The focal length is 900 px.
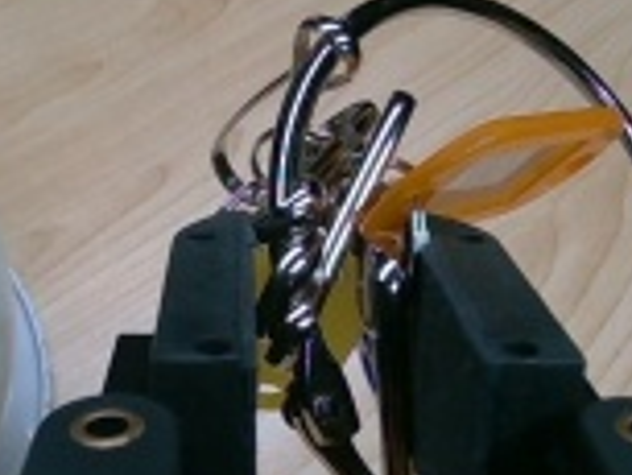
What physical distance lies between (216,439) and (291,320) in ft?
0.103

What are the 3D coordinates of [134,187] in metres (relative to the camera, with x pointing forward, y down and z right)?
(0.305, -0.017, -0.063)

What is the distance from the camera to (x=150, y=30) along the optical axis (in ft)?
1.167

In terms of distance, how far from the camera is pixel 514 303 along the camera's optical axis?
0.087 m

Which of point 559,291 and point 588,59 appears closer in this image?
point 559,291

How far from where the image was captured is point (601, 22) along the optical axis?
40.7 cm

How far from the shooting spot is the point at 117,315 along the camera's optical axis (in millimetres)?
273

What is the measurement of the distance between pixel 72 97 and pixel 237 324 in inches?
10.43

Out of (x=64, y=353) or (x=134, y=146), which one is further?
(x=134, y=146)

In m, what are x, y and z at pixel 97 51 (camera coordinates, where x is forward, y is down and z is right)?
(0.343, -0.072, -0.086)

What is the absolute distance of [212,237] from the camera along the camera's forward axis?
102mm

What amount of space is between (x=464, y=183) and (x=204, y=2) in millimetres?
269

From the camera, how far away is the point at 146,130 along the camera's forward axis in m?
0.322

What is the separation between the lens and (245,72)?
0.350 meters

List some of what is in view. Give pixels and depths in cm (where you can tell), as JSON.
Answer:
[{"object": "key ring", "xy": [522, 254]}, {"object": "orange tag", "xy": [497, 167], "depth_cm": 12.8}]

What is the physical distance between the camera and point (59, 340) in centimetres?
26.4

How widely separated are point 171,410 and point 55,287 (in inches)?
8.31

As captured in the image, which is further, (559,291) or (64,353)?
(559,291)
